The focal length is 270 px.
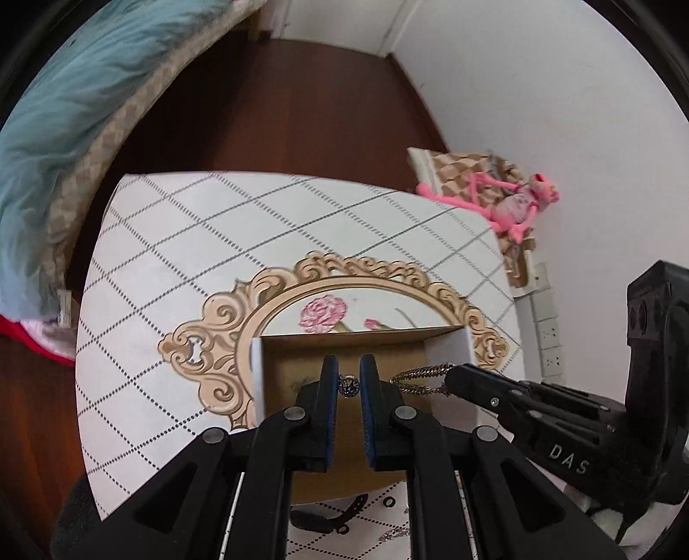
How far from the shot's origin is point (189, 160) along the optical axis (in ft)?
2.421

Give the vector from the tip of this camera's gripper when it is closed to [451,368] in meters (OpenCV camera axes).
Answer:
(0.067, 0.013, 0.022)

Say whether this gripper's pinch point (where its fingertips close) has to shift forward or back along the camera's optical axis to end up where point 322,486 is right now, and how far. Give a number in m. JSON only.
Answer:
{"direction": "forward", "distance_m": 0.024}

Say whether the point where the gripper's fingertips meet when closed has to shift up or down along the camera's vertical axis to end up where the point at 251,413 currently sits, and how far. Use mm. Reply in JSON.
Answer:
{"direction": "down", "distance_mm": 72}

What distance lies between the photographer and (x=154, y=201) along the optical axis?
0.233 meters

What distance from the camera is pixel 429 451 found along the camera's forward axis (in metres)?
0.061

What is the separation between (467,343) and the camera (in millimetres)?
211

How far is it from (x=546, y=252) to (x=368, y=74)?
5.115 ft

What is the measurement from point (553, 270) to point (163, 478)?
0.882 metres

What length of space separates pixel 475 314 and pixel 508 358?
0.285 feet

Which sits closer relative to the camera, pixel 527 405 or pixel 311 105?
pixel 527 405

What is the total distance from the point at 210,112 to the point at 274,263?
3.551ft

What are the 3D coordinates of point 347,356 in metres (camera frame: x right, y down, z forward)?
(0.001, 0.060, 0.245)

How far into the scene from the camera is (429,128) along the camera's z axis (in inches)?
46.19

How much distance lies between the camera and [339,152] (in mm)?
952

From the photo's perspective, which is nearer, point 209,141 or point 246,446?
point 246,446

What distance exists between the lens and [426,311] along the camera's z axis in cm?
29.2

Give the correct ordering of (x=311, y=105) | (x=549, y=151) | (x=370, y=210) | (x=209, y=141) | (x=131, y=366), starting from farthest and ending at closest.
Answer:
(x=311, y=105) > (x=209, y=141) > (x=549, y=151) > (x=370, y=210) > (x=131, y=366)

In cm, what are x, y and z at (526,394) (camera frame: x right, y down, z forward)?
(10.3, 5.8, 11.8)

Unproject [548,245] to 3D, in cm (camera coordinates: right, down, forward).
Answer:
(61.6, -14.4, 62.2)

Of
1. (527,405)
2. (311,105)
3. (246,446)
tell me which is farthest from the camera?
(311,105)

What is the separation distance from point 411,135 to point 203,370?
137.2cm

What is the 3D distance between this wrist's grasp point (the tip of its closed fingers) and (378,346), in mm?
132

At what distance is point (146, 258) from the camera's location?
21.4cm

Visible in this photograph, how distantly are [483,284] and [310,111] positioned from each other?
1106mm

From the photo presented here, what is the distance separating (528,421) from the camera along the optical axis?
8.6 centimetres

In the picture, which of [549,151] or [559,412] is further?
[549,151]
